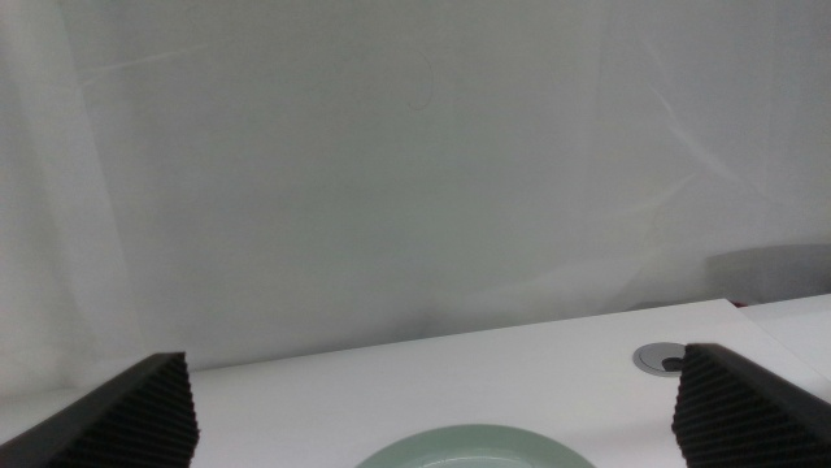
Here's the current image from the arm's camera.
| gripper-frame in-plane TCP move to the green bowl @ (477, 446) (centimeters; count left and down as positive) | (-3.6, 21.6) |
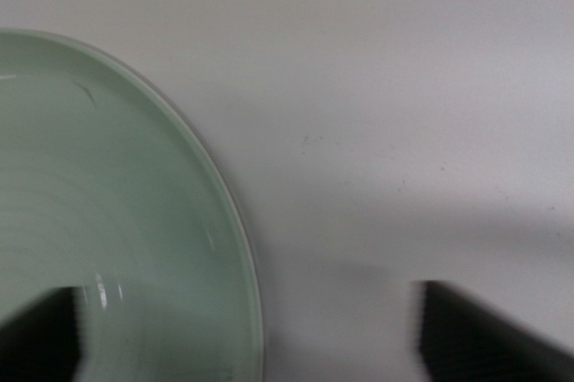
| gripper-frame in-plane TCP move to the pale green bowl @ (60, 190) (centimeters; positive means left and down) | (6.5, -1.5) |
